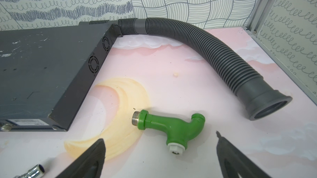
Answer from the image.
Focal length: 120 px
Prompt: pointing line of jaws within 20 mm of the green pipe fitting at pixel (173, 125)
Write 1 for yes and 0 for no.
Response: 0

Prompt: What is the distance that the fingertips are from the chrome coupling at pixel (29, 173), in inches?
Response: 7.0 in

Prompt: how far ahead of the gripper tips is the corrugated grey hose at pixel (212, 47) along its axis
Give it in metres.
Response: 0.179 m

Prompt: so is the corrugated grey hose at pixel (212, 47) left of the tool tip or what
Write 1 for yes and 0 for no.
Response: 0

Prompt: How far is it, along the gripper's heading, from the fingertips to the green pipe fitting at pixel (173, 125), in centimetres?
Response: 5.6 cm

